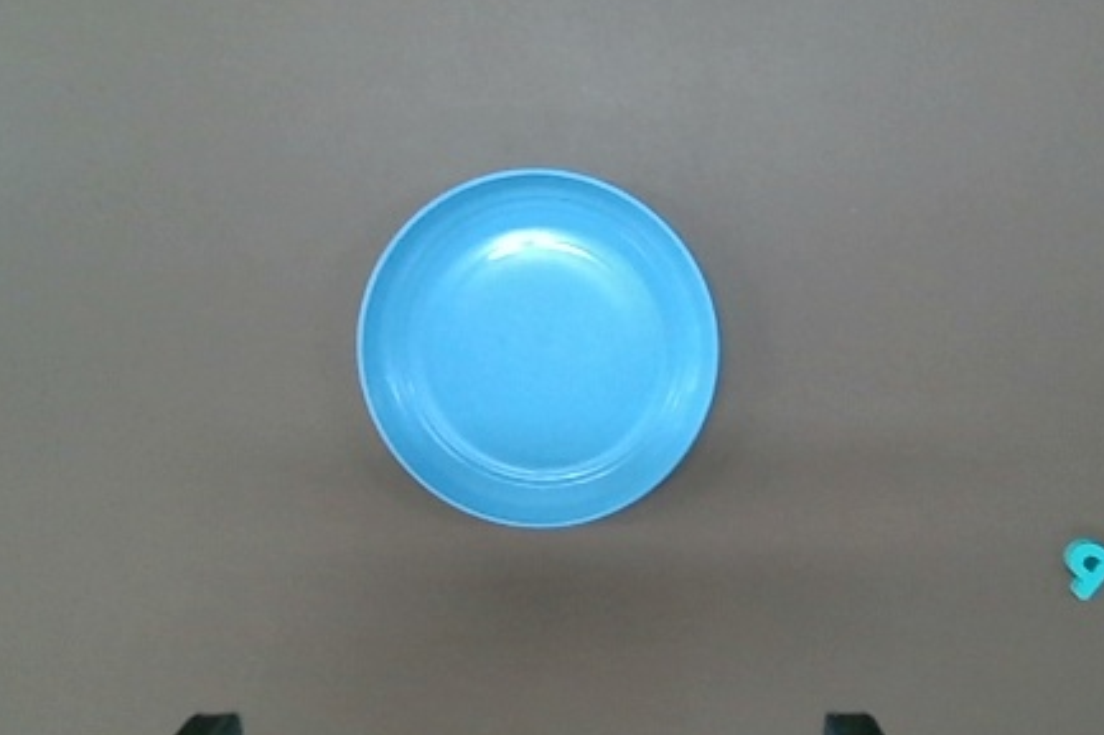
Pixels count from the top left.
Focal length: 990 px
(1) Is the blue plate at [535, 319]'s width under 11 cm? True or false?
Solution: False.
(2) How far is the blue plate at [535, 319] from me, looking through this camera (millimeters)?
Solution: 557 mm or so.
